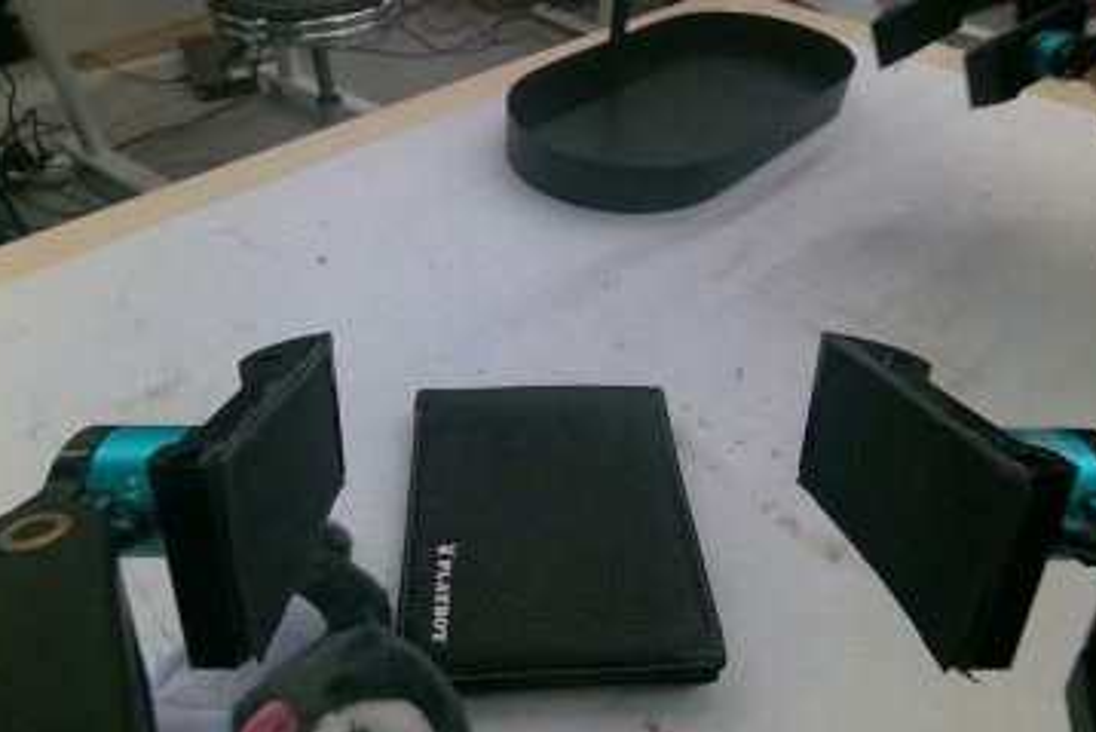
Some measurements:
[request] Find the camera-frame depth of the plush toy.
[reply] roughly 14.4 centimeters
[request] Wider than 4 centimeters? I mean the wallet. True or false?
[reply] true
